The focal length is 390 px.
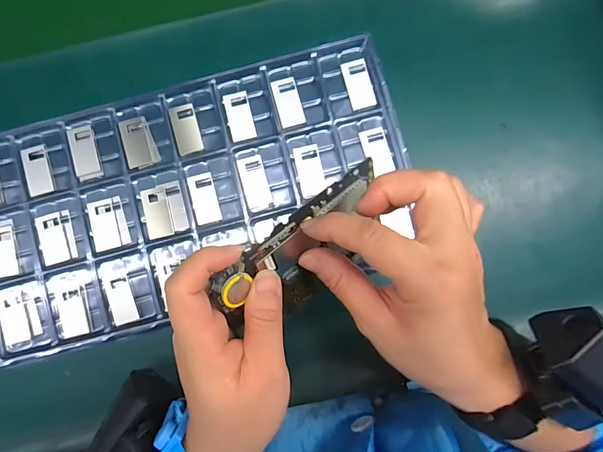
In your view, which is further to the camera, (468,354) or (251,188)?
(251,188)

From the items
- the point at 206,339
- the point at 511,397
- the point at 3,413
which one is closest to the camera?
the point at 206,339

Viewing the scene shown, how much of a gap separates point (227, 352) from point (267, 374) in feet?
0.079

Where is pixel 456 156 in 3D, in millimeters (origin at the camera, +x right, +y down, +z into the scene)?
(138, -63, 368)

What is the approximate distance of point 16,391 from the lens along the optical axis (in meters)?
0.331

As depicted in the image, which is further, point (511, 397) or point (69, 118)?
point (69, 118)

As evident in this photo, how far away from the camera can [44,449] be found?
31.8 centimetres

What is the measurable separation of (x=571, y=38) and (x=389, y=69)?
6.21 inches

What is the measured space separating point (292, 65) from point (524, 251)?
0.871ft

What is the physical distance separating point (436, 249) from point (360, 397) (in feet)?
0.738

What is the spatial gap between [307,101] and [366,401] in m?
0.275

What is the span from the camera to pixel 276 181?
1.129 feet

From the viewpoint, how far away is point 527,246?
1.207ft

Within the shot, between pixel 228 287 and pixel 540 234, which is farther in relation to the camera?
pixel 540 234

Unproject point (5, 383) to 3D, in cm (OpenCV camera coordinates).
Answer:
(-27.1, 14.4, 33.3)

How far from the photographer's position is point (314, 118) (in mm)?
352

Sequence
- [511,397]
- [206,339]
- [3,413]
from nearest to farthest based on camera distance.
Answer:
[206,339] → [511,397] → [3,413]

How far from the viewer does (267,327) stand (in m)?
0.210

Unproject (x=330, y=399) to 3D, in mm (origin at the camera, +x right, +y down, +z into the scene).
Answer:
(26, 162, 371)

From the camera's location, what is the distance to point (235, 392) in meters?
0.196

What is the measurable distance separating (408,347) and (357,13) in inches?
11.99

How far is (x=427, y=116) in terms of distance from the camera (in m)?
0.373

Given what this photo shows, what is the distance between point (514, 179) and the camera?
366 mm
